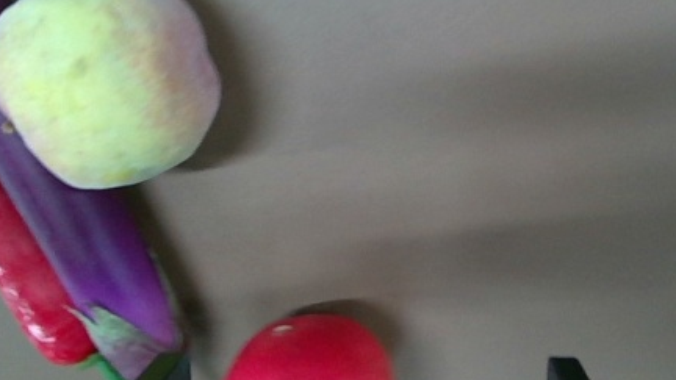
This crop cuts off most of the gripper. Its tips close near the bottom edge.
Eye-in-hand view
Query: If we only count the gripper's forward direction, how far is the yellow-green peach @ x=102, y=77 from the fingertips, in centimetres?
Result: 3.9 cm along the approach axis.
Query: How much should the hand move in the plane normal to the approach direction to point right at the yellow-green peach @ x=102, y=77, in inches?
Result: Go 3.5 in to the left and 3.1 in up.
